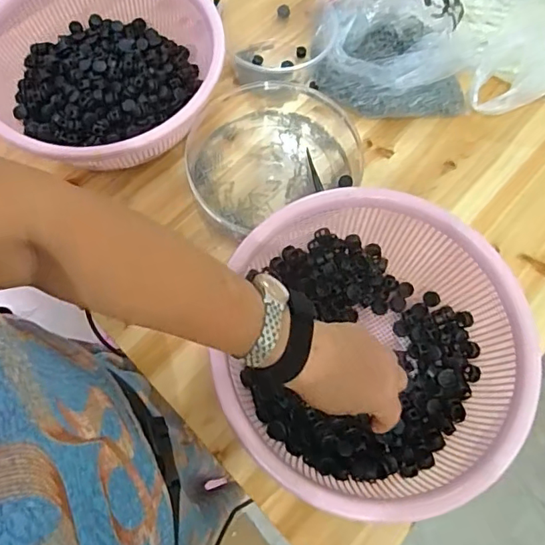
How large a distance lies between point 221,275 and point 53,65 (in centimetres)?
42.5

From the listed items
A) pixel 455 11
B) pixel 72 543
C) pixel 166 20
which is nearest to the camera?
pixel 72 543

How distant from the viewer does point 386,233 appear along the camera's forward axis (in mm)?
562

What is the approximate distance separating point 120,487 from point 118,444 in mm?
29

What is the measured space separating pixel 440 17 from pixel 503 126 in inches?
6.36

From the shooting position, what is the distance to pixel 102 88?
59.4 cm

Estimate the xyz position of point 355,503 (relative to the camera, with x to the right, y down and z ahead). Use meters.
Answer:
(0.064, 0.178, 0.422)

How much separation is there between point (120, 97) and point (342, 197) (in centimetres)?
29.7

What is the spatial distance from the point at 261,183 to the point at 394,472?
33.6 centimetres

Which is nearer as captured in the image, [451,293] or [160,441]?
[160,441]

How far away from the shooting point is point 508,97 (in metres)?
0.62

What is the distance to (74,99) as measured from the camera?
0.58 metres

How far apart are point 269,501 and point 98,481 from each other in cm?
27.6

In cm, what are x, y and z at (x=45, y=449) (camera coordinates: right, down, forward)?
(-9.5, 7.4, 22.1)

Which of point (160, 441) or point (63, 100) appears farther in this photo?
point (63, 100)

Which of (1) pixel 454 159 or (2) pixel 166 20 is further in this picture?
(2) pixel 166 20

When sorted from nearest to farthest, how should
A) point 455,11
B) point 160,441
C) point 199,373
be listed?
point 160,441 → point 199,373 → point 455,11

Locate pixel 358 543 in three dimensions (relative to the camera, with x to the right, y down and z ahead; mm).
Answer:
(79, 249, 505)

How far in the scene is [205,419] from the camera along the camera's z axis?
526mm

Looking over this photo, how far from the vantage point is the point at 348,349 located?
1.391 feet

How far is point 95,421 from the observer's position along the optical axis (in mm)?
305

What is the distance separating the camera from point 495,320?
1.725 ft

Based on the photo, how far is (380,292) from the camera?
0.56 meters
